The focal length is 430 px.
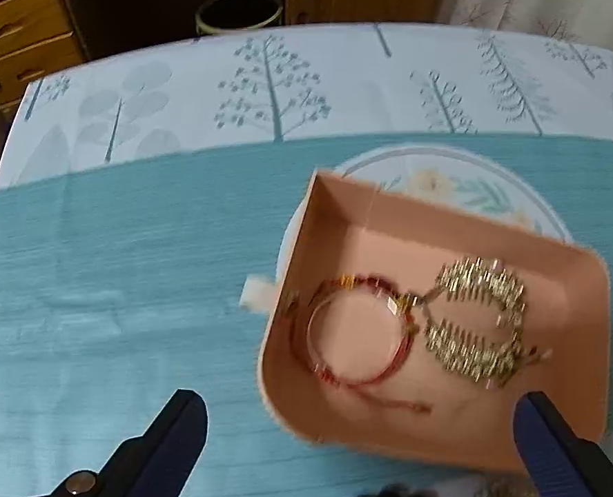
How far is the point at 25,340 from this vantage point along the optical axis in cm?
23.1

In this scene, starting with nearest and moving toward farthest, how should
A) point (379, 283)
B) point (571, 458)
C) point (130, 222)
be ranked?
point (571, 458) → point (379, 283) → point (130, 222)

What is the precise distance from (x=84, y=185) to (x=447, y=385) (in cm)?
27.8

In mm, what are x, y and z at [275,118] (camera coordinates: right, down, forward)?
(-24, -95, 301)

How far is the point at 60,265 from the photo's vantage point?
253mm

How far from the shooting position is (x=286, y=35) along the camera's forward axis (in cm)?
34.7

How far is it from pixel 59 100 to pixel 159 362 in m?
0.26

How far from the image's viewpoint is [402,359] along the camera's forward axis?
8.81 inches

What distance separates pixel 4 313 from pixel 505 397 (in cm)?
32.9

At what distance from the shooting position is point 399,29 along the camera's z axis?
1.164 ft

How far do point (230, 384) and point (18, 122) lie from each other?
1.021 ft

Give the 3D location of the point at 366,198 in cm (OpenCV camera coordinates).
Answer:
(3.2, -2.7, 22.8)

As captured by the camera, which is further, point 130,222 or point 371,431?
point 130,222

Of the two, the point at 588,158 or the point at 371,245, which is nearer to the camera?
the point at 371,245

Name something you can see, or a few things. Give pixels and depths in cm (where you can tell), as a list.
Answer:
- gold hair comb (478,325): 23.1 cm
- pink tray (564,380): 21.0 cm
- red string bracelet (357,338)
- blue-and-white tree-print cloth (116,264): 25.3 cm

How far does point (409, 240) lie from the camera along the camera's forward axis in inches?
10.00

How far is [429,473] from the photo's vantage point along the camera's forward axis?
19.8 cm

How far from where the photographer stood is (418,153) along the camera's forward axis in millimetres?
289
